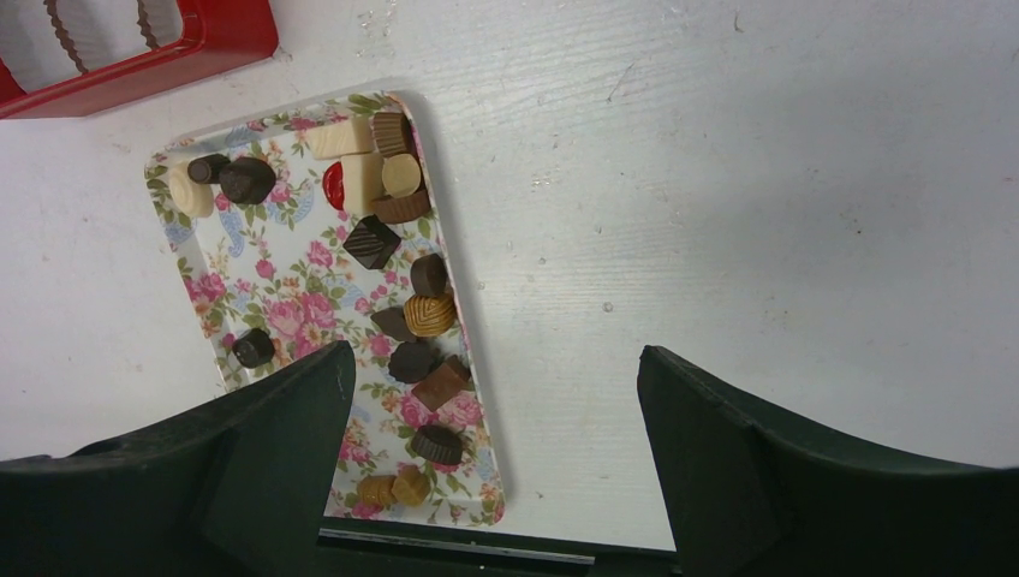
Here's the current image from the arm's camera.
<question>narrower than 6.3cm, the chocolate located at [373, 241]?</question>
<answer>yes</answer>
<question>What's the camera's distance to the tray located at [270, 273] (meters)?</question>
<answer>In this image, the depth of the tray located at [270, 273] is roughly 0.367m.</answer>
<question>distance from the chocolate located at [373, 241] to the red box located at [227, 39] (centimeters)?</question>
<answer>The segment joining the chocolate located at [373, 241] and the red box located at [227, 39] has a length of 13.1cm.</answer>
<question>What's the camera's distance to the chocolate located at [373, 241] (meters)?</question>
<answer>The range from the camera to the chocolate located at [373, 241] is 0.316m.</answer>
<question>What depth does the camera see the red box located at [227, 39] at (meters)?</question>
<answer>The red box located at [227, 39] lies at roughly 0.276m from the camera.</answer>
